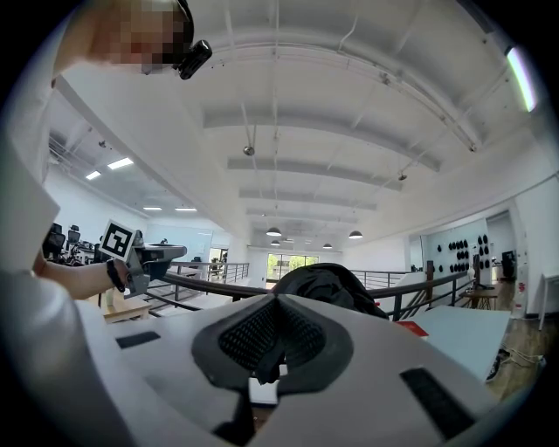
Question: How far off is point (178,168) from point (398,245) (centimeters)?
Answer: ~636.0 cm

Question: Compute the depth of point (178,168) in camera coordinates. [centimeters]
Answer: Approximately 181.9 cm.

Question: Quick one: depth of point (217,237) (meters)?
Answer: About 5.696 m from the camera.

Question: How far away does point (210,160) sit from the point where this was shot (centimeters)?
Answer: Maybe 274.1 cm.

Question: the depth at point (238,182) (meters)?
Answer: Depth: 4.273 m.

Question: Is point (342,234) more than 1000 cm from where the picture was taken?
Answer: no

